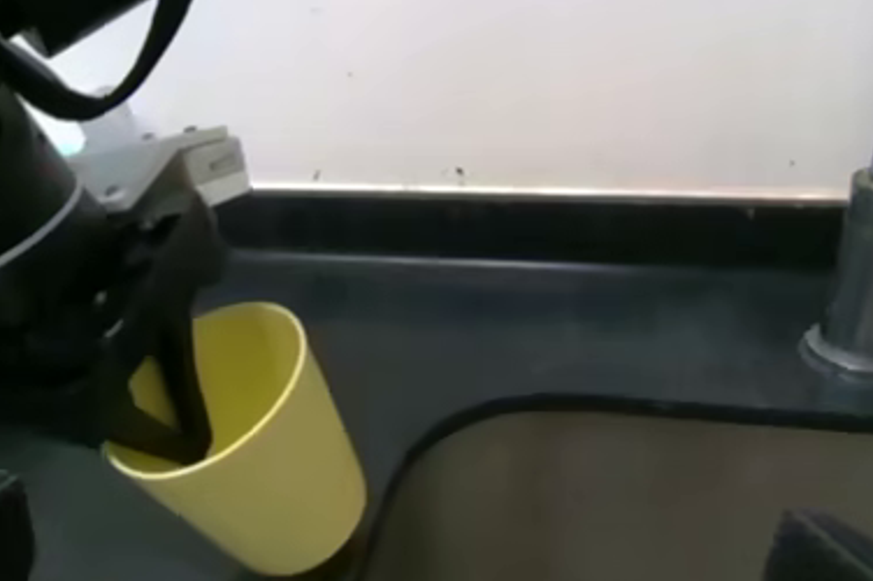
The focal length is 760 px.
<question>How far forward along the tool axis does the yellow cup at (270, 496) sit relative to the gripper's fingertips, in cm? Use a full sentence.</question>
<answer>Projected onto the approach axis, the distance from the fingertips to the yellow cup at (270, 496) comes to 11 centimeters.</answer>
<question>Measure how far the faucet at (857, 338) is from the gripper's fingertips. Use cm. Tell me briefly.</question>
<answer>The faucet at (857, 338) sits 35 centimeters from the gripper's fingertips.</answer>
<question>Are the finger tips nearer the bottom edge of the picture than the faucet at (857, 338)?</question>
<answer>Yes.</answer>
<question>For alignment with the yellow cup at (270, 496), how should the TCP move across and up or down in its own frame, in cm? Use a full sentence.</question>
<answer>The gripper should go 4 centimeters to the left and 11 centimeters down.</answer>
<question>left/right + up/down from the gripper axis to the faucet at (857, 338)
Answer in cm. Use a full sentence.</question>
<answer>It's 22 centimeters to the right and 13 centimeters down in the gripper's frame.</answer>
